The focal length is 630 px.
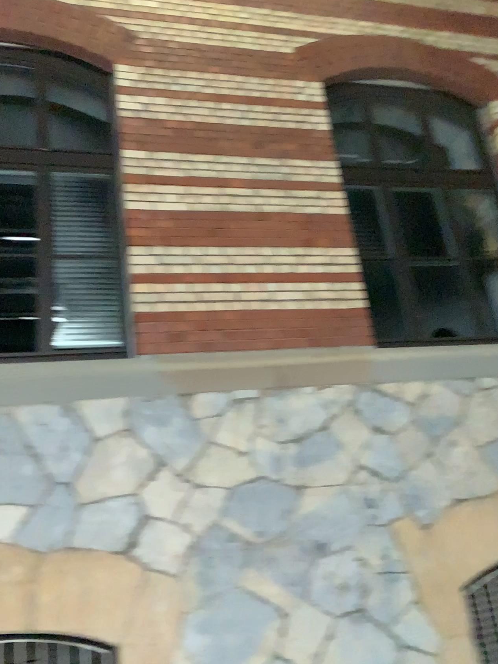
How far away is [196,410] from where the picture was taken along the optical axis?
12.7 ft

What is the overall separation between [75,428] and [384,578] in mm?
2037

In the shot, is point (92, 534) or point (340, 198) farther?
point (340, 198)

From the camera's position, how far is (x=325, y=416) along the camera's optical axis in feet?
13.4

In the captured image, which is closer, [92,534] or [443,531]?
[92,534]

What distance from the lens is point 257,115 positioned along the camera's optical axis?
4941 mm

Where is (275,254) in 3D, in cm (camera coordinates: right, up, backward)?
(19, 56, -455)

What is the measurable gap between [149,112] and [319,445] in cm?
278

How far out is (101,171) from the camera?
4.74 metres

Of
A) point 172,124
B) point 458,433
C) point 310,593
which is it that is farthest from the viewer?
point 172,124

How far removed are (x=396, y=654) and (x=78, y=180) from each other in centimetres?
380

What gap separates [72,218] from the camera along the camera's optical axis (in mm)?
4572

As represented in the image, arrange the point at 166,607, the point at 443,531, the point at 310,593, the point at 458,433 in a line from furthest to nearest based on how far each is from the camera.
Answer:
the point at 458,433 > the point at 443,531 > the point at 310,593 > the point at 166,607

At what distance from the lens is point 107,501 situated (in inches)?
141

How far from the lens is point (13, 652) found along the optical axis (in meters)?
3.31

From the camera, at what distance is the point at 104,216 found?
4.66m

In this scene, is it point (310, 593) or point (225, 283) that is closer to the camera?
point (310, 593)

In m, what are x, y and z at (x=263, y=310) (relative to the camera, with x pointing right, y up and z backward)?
(0.10, 0.15, -4.36)

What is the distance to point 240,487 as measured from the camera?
3.80 metres

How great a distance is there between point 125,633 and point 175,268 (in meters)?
2.24

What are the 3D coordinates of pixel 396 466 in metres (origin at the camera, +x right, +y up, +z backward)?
(0.95, -0.86, -4.09)

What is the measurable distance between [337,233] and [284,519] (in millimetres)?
2133

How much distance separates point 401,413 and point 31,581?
246 centimetres
